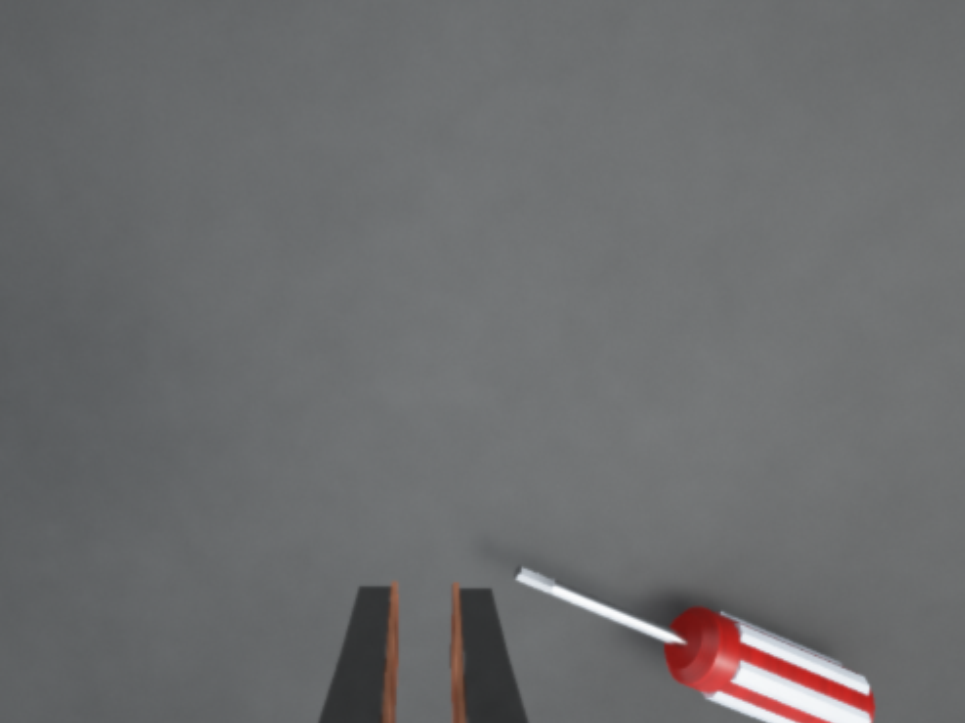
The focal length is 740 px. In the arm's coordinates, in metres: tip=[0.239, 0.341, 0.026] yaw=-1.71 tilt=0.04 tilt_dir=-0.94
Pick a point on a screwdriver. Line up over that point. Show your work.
Screwdriver: at (747, 669)
Where the gripper would land: (418, 428)
Error right in the image ≈ 0.085 m
Error up in the image ≈ -0.060 m
Image right, in the arm's axes = (cos(yaw), sin(yaw)) = (cos(-1.71), sin(-1.71)) = (-0.139, -0.990)
Image up, in the arm's axes = (-sin(yaw), cos(yaw)) = (0.990, -0.139)
Move = error right * image right + error up * image up = 0.085 * (-0.139, -0.990) + (-0.060) * (0.990, -0.139) = (-0.071, -0.076) m
Goal = tip + move = (0.239, 0.341) + (-0.071, -0.076) = (0.168, 0.265) m
Length of the move = sqrt((-0.071)^2 + (-0.076)^2) = 0.104 m
Lined up before the move (within 0.02 m)? 0.104 >= 0.02, so no
